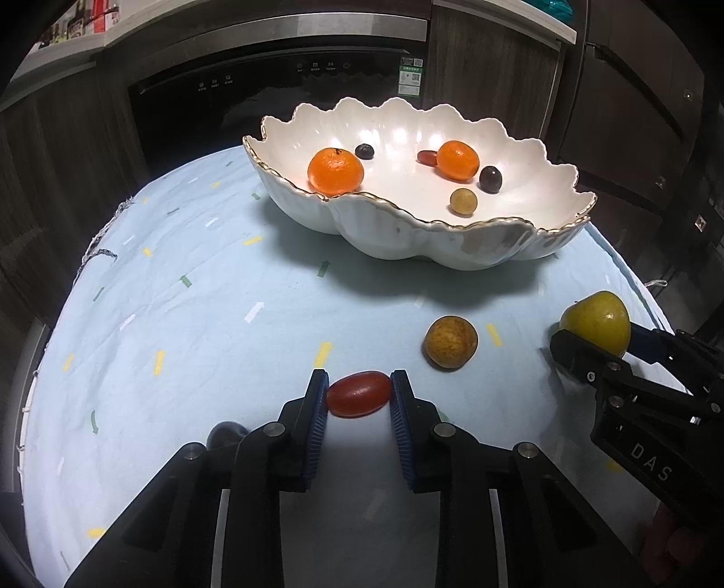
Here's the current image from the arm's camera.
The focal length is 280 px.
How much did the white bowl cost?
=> Can't tell from the photo.
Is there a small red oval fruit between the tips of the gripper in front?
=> Yes, a small red oval fruit is between its two tips.
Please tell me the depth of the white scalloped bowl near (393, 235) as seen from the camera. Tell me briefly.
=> Around 12.2 cm.
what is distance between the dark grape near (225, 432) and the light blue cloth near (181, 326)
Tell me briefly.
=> Just about 8.6 cm.
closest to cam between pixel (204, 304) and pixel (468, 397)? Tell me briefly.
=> Pixel (468, 397) is nearer.
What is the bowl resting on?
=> It rests on a surface covered with a light blue cloth that has small colored marks.
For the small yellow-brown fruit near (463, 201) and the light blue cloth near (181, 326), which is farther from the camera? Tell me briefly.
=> The small yellow-brown fruit is deeper.
